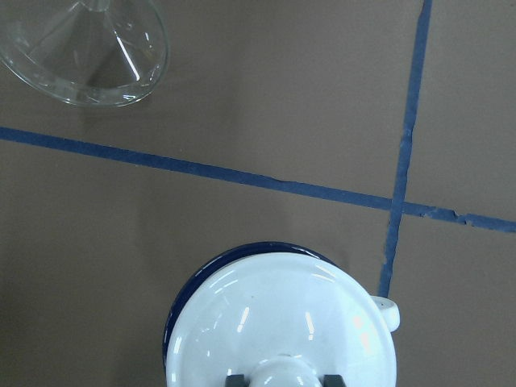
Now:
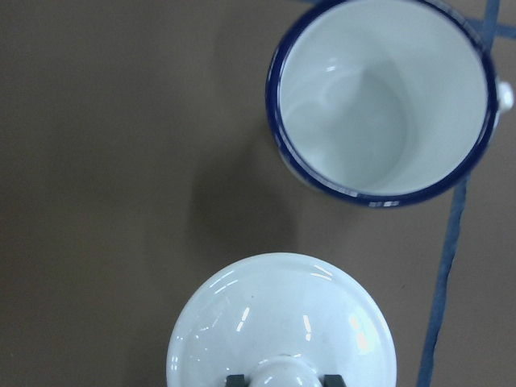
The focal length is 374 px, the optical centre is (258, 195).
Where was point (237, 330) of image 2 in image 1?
moved
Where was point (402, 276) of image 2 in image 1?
out of view
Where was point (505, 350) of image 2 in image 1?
out of view
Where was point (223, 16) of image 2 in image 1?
[147, 209]
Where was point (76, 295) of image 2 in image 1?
out of view
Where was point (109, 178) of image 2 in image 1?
[36, 363]
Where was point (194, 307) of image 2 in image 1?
moved
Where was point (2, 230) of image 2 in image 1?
out of view
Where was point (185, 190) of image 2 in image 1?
[109, 374]
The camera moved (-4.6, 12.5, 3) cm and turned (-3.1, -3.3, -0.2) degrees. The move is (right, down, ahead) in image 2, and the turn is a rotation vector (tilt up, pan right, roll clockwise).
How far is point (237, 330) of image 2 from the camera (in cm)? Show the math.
Same point in image 1: it moved, so can't triangulate
Depth: about 16.5 cm
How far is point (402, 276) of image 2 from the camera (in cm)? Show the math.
Same point in image 1: out of view, so can't triangulate
Depth: about 26.5 cm
